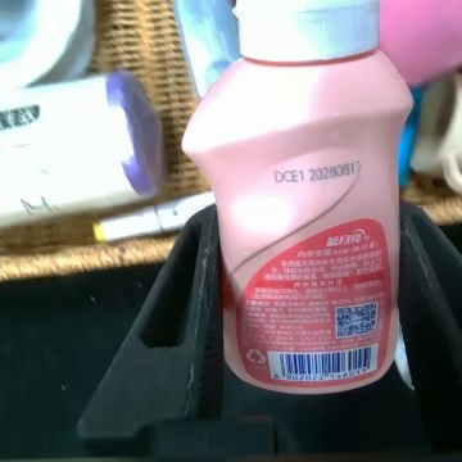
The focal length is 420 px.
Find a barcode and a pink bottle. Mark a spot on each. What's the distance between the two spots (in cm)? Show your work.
Barcode: at (321, 366), depth ≈ 9.8 cm
Pink bottle: at (295, 127), depth ≈ 8.2 cm
Offset in the image plane ≈ 5.3 cm
Depth offset = 9.8 - 8.2 = 1.6 cm
Distance = sqrt(offset in the image plane^2 + depth offset^2) = sqrt(5.3^2 + 1.6^2) = 5.5 cm
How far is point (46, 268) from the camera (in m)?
0.18
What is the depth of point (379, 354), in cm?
10.4
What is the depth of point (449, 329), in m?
0.08
